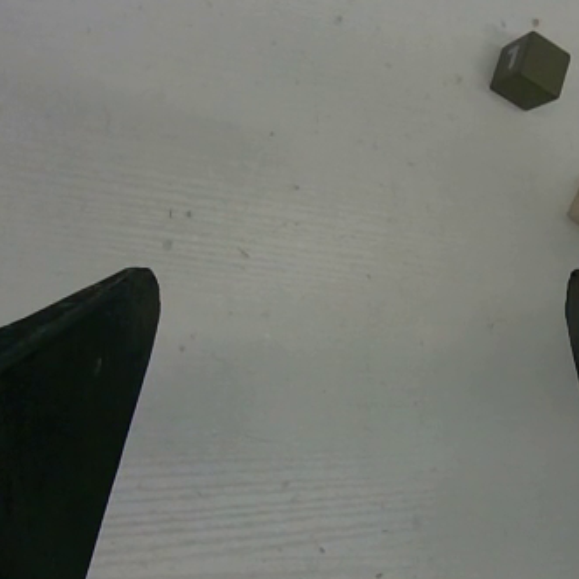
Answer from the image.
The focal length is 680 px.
If you cut the picture in two and binned the half with the dark grey-brown cube at <530, 69>, which half, left or right, did you bin? -> right
After a horizontal flip (left swapped with right), which half of the image would the dark grey-brown cube at <530, 69> be in, right or left? -> left
